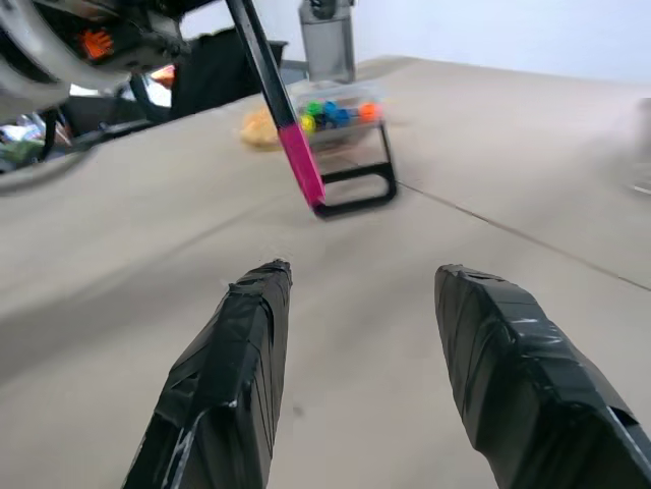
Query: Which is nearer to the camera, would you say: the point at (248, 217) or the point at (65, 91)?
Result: The point at (65, 91) is closest.
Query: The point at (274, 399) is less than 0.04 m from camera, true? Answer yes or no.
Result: no
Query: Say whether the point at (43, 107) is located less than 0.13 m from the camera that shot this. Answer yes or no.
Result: no
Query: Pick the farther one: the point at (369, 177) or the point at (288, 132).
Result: The point at (369, 177), it's more distant.
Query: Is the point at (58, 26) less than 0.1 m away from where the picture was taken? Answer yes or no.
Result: no
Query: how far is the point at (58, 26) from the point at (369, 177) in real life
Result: I'd say 0.252 m.
